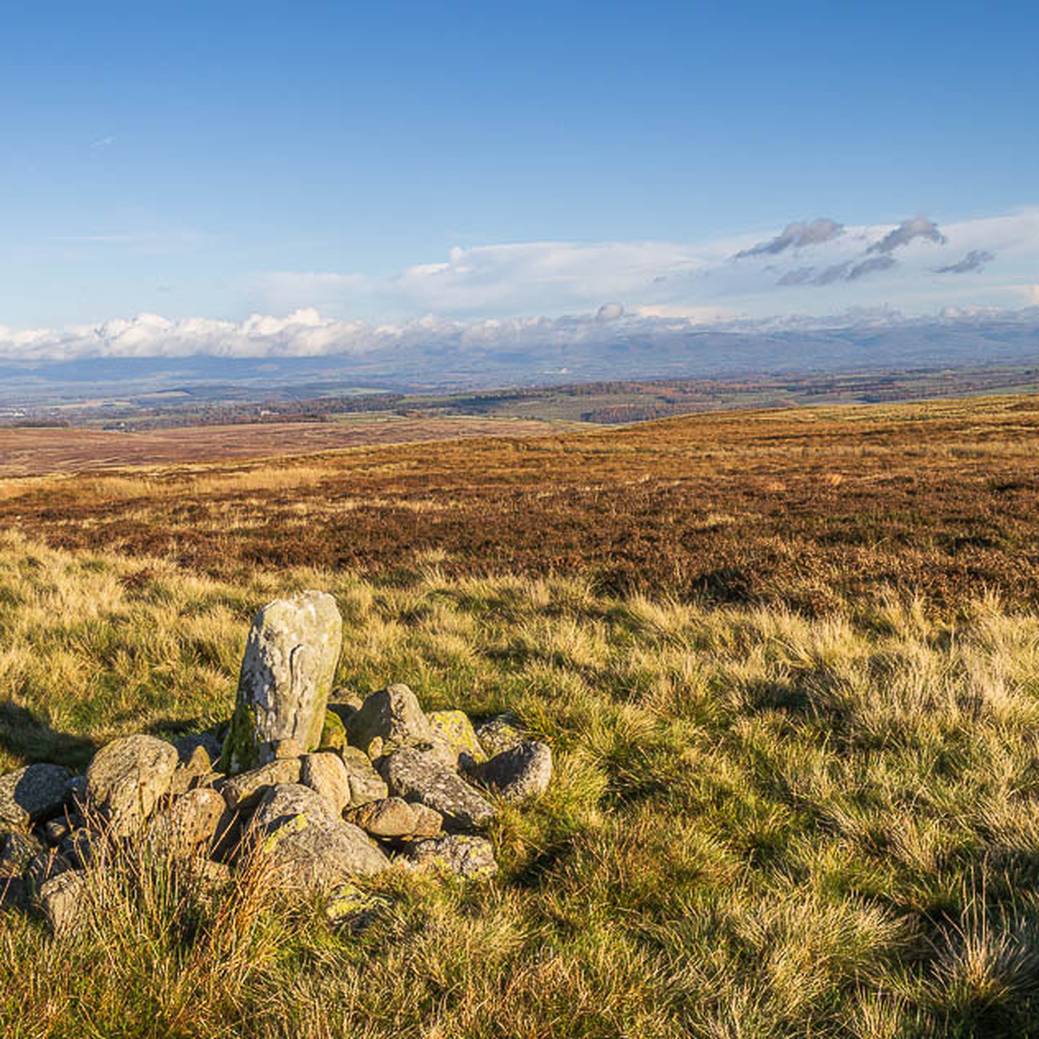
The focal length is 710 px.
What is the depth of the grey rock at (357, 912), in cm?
368.0
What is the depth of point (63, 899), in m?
3.482
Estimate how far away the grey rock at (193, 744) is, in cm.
546.9
